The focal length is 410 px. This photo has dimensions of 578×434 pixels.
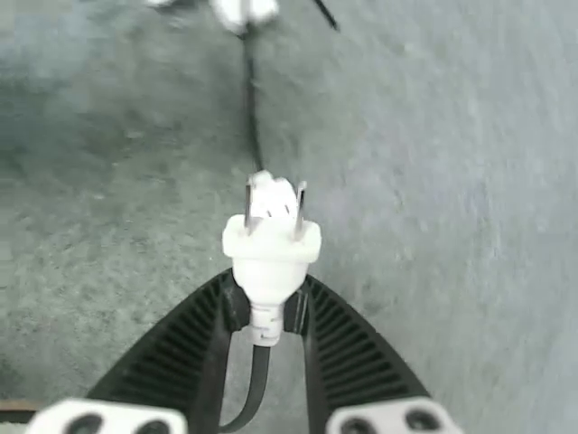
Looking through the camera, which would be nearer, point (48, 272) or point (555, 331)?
point (48, 272)

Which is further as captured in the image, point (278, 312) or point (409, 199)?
point (409, 199)

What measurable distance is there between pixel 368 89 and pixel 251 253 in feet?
0.69

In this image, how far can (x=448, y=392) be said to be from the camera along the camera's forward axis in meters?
0.33

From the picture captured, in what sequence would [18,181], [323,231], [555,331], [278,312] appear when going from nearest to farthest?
[278,312] → [18,181] → [323,231] → [555,331]

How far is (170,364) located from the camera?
90mm

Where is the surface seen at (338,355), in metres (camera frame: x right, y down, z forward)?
(0.012, 0.033, 0.095)

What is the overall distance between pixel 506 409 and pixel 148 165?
0.35m

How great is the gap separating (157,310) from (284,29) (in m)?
0.20

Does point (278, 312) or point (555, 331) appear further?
point (555, 331)

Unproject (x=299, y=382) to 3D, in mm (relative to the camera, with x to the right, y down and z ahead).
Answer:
(10, 118, 287)

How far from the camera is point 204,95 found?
10.27 inches

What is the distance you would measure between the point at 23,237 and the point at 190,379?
19.3 cm

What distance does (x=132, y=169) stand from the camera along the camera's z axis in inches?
9.81

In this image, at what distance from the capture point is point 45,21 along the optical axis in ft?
0.75

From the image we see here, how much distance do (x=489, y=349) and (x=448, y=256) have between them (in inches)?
3.51

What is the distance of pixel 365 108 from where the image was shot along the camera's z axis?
29.5 centimetres

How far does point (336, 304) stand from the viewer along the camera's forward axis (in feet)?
0.38

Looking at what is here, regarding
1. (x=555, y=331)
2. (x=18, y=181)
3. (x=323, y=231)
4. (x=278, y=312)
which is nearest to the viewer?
(x=278, y=312)

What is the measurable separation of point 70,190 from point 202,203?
0.248 feet

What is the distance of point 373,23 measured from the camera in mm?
291

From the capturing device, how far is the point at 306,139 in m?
0.28

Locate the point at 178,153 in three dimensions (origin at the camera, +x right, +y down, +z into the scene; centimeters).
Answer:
(-6.7, -3.7, 25.7)
